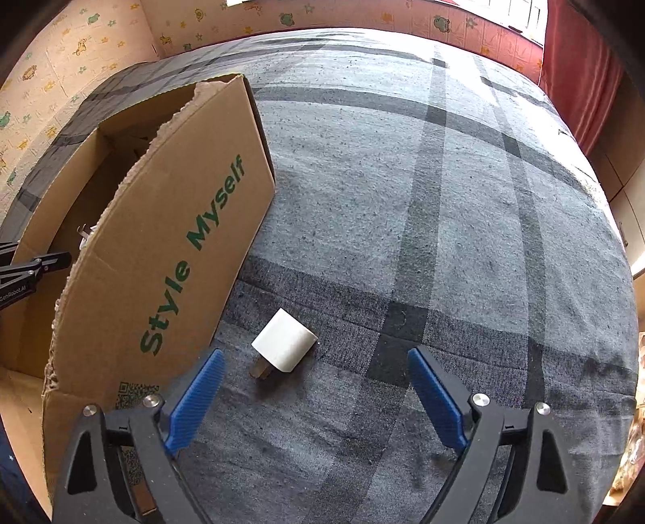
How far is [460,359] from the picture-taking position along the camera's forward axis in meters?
0.137

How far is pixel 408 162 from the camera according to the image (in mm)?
213

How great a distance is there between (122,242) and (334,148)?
0.217 m

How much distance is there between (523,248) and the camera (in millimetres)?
164

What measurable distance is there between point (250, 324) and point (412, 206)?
157 mm

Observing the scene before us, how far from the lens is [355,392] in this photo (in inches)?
5.48

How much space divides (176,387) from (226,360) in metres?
0.081

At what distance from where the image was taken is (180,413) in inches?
2.53

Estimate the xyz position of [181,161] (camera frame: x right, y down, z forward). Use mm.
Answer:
(-65, -56, 96)

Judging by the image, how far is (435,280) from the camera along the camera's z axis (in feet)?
0.530

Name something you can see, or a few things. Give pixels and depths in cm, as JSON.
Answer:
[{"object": "bed", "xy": [444, 226], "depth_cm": 18.0}, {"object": "QR code", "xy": [135, 397], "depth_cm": 9.0}, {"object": "box", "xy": [169, 258], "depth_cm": 10.6}]

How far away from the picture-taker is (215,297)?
0.155m

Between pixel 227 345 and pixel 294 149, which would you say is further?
pixel 294 149

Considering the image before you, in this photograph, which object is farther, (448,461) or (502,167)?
(502,167)

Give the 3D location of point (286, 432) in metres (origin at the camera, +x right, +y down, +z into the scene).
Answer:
(-0.020, 0.094, 0.132)

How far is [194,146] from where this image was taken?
3.94 inches

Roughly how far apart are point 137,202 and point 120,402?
0.304ft

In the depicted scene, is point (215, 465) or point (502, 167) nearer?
point (215, 465)
